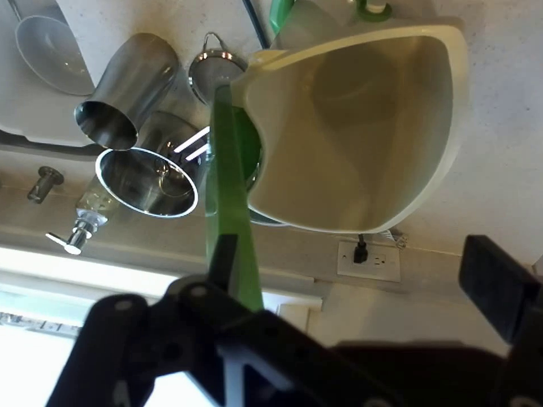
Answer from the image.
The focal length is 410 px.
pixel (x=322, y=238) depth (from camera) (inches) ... 34
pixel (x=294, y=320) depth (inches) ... 30
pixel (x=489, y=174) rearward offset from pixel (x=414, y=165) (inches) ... 8
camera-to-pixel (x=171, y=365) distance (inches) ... 5
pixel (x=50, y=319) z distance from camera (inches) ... 34
